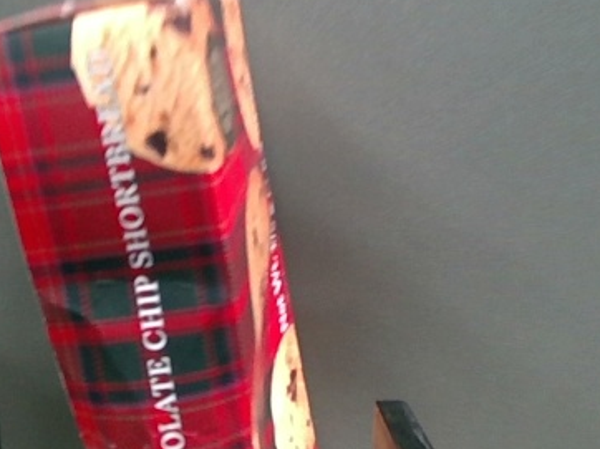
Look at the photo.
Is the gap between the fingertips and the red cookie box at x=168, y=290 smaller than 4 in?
yes

